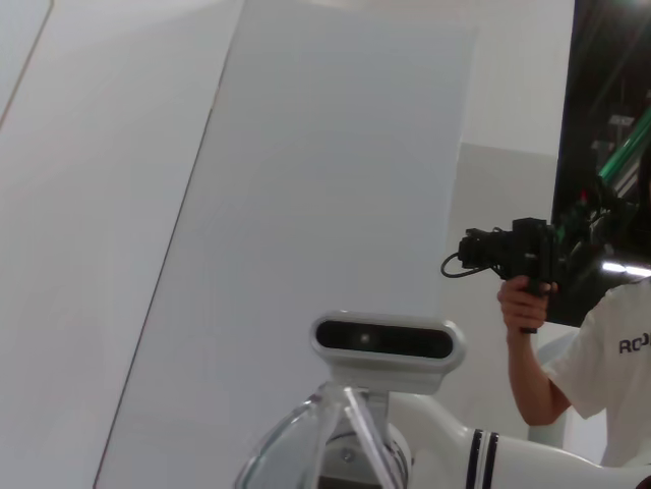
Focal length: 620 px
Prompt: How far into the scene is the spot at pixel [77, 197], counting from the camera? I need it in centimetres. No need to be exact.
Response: I'd say 67 centimetres.

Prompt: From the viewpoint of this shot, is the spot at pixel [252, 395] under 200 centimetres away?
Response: Yes

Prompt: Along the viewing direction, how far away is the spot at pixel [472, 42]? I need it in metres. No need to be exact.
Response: 1.01 metres.

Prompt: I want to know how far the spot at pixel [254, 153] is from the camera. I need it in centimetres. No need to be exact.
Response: That's 95 centimetres.

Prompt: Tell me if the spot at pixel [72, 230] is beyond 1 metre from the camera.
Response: No

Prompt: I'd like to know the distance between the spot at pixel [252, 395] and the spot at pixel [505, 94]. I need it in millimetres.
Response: My estimate is 1470 millimetres.

